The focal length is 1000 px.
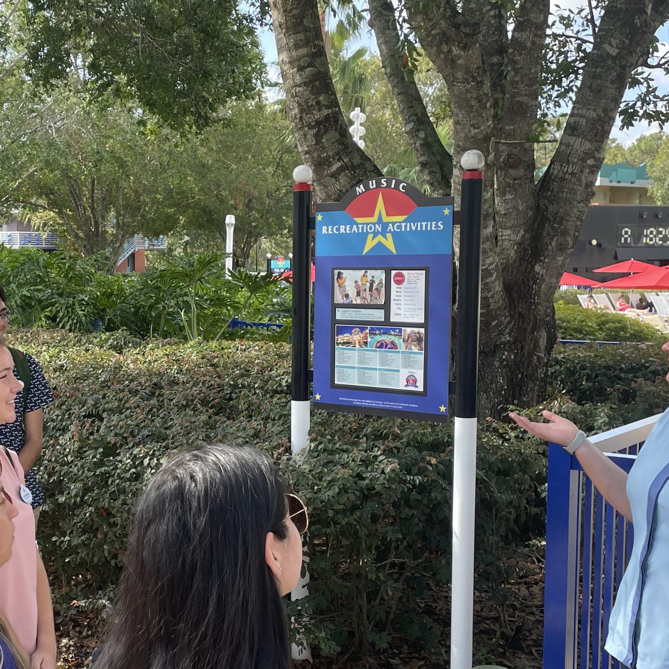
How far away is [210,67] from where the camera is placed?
14.1 meters

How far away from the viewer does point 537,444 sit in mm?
5023

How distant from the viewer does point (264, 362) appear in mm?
6821

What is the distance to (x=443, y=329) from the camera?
14.1 feet

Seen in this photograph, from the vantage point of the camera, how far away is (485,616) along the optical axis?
5327mm

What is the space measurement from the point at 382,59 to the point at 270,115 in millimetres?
30997

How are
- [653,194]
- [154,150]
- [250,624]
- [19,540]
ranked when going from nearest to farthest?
[250,624] < [19,540] < [154,150] < [653,194]

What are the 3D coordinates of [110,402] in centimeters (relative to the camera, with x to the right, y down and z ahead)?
(-121, 37, 536)

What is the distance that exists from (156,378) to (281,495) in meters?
4.43

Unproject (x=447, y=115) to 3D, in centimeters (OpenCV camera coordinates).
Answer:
(117, -227, 1060)

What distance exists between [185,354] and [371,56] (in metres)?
48.1

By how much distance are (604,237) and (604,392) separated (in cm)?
3883

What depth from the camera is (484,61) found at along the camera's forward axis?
21.9 ft

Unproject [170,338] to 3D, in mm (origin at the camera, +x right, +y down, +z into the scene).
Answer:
(-2119, 50, 12788)

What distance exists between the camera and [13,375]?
11.9 feet

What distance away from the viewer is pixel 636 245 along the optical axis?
147 ft

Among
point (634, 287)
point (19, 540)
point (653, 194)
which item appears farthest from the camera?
point (653, 194)

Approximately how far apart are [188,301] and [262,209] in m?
26.8

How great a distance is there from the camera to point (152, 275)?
48.8ft

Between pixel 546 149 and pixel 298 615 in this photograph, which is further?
pixel 546 149

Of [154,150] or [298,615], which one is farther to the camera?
[154,150]

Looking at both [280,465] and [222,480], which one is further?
[280,465]

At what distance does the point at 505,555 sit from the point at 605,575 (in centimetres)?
118
